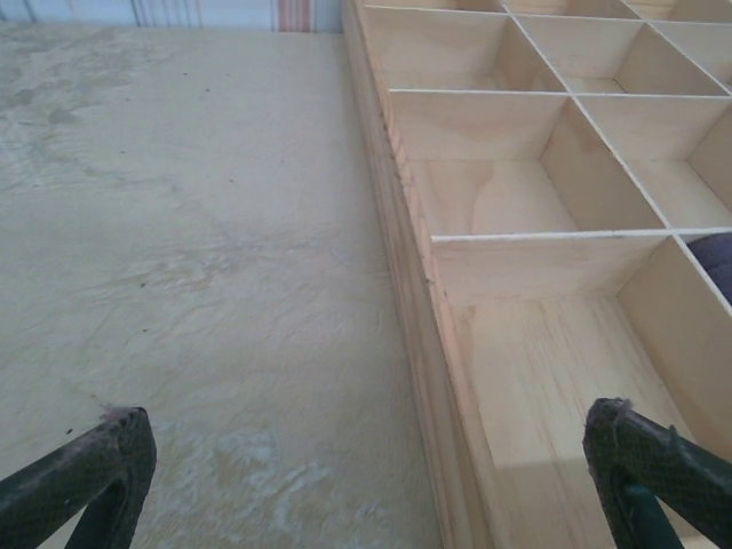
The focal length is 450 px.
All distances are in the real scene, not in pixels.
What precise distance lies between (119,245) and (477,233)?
184mm

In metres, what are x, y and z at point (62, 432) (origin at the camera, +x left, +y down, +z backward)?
(0.111, 0.060, -0.163)

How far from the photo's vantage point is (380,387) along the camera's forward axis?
0.184 metres

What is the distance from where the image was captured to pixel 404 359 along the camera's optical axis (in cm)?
19.3

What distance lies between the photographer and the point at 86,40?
1.117 ft

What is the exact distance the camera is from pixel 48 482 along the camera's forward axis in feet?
0.217

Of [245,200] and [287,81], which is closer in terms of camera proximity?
[245,200]

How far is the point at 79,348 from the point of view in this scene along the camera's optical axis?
0.606 ft

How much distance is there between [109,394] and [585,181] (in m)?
0.250

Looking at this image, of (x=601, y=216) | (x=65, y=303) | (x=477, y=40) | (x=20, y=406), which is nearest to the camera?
(x=20, y=406)

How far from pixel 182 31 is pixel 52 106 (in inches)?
5.15

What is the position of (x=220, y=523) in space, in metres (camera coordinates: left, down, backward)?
(0.048, 0.085, -0.149)

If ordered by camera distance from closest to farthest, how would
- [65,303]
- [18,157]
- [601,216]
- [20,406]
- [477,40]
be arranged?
[20,406] → [65,303] → [601,216] → [18,157] → [477,40]

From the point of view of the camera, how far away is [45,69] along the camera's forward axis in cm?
31.2

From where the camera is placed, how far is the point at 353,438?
170mm

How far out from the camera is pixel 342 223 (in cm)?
24.0

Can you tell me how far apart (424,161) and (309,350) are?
144 mm

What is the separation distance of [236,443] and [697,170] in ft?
1.061

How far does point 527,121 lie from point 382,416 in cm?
19.1

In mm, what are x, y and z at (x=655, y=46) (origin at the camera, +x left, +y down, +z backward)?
(-213, -163, -319)

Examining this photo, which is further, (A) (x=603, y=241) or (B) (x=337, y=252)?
(B) (x=337, y=252)

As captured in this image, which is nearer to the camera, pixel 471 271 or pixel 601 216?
pixel 471 271

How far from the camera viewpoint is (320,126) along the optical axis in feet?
0.966
